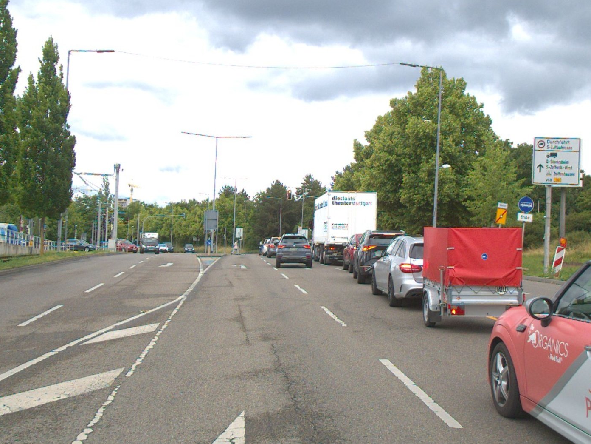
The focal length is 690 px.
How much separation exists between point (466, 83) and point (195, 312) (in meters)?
38.1

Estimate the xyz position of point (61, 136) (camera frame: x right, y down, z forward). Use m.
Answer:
(-12.00, -4.17, 34.90)

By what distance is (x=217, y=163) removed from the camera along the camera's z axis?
68.8m

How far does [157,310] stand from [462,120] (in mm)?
35524

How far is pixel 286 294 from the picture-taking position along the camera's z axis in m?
16.7

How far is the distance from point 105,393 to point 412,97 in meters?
42.5

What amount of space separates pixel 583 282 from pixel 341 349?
4493 millimetres

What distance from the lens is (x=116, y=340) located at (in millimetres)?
9394

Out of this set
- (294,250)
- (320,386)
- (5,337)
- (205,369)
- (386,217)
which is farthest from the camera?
(386,217)

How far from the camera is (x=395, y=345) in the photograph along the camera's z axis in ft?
31.0

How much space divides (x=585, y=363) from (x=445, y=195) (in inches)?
1525

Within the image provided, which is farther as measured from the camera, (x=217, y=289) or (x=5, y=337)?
(x=217, y=289)

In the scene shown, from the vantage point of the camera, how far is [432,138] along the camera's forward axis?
1781 inches

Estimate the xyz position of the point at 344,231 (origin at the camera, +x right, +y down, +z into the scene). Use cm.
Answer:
(254, 47, 3557)

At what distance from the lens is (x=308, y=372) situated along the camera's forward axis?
24.5 ft

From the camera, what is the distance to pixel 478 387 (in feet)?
22.9

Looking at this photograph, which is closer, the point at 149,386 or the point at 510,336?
the point at 510,336

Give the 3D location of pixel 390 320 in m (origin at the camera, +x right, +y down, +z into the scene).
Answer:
(1.69, 1.67, 12.25)

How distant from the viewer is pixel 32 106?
34704 mm

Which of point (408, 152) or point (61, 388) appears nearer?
point (61, 388)

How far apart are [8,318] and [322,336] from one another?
535 cm

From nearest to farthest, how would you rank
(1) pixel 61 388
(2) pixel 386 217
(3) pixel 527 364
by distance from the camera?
(3) pixel 527 364, (1) pixel 61 388, (2) pixel 386 217

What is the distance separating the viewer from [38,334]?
9.73 meters
